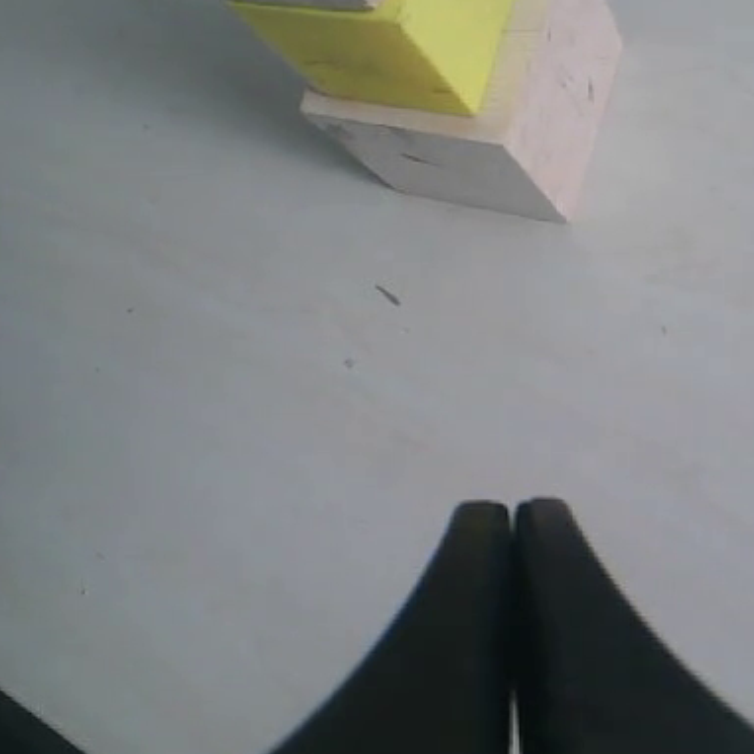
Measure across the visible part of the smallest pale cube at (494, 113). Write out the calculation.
Actual size ≈ 10.8 cm
Endpoints: (395, 188), (615, 24)
Size in pixels = √((615 - 395)² + (188 - 24)²) = 274 px
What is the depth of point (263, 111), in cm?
44.9
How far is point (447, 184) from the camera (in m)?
0.378
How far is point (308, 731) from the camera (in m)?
0.069
